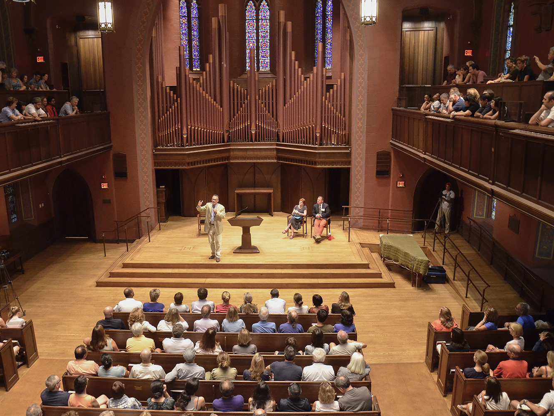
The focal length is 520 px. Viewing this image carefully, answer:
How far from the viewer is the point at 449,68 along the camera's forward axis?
13.3m

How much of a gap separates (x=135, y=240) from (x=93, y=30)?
6.82 metres

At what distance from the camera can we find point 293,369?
22.1ft

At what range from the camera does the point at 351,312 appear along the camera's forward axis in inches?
343

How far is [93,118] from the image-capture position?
13.9 meters

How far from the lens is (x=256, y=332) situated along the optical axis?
8058mm

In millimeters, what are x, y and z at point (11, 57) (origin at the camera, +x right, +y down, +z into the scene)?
(-7431, -4200, 14233)

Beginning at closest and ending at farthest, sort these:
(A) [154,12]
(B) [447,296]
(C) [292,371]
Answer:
(C) [292,371], (B) [447,296], (A) [154,12]

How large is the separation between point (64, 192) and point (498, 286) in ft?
41.8

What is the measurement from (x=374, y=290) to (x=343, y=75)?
6.83 metres

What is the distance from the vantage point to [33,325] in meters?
9.63

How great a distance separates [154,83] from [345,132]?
5.92 meters

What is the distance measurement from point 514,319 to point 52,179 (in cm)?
1338

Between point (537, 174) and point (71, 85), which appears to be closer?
point (537, 174)

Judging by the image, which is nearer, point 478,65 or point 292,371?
point 292,371

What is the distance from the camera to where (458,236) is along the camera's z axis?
618 inches

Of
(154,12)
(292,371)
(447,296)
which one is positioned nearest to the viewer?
(292,371)

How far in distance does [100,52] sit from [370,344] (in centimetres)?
1255

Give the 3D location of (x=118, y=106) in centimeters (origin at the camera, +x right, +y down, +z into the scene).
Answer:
(-465, -297, 1500)

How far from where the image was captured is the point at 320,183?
17004mm

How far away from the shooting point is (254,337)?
7.99 metres

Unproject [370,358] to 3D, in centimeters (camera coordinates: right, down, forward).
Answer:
(163, 263, 905)
